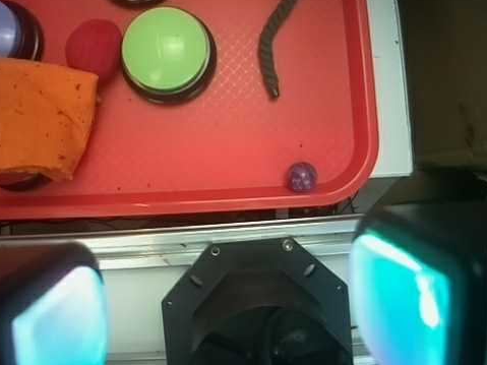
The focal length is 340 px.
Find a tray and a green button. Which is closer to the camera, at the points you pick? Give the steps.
Tray: at (337, 99), depth: about 31.6 cm
Green button: at (166, 51), depth: about 28.5 cm
Depths: 28.5 < 31.6
Closer to the camera: green button
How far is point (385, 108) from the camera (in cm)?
31.9
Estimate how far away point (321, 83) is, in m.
0.317
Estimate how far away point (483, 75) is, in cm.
28.3
